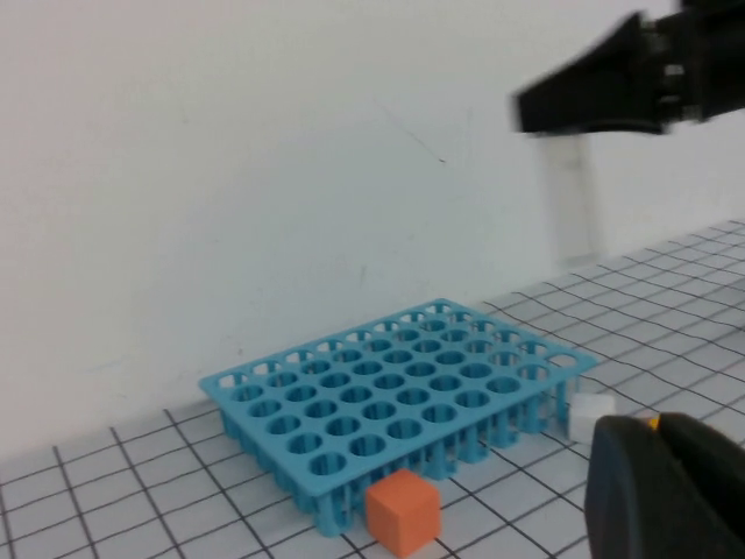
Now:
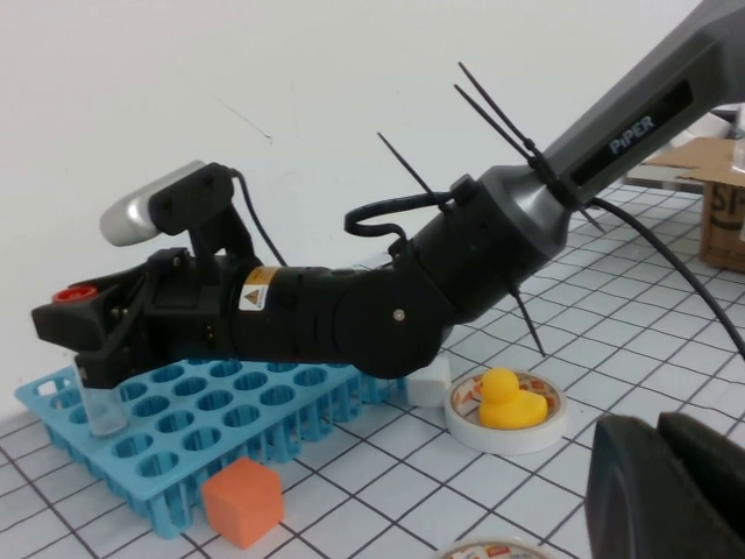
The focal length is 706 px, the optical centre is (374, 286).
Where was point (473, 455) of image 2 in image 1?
hidden
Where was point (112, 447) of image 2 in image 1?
[285, 443]
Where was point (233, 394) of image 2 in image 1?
[396, 406]
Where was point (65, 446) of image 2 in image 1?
[237, 437]
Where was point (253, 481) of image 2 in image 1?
[414, 493]
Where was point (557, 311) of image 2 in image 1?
[734, 360]
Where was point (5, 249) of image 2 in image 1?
[202, 252]
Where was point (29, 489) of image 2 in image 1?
[204, 473]
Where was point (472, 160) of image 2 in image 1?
[644, 195]
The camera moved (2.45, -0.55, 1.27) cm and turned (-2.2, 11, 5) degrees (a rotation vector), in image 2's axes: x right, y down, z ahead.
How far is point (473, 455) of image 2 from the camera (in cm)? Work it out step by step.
Same point in image 1: hidden, so can't triangulate
Depth by eye: about 51.0 cm
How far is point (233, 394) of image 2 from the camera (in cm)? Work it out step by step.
Same point in image 1: (396, 406)
Lens distortion: small
Corrected for the turn = (396, 406) rotated by (2.2, -11, -5) degrees = (269, 383)
Disparity in x = 269 - 233 = 36 px
Pixels from centre = 269 - 374 = -105 px
Depth = (focal length * move right - pixels from centre * move ahead) / disparity = (706 * 2.45 - (-105) * 1.27) / 36 = (1729.7 - (-133.35)) / 36 = 1863.05 / 36 = 51.8 cm
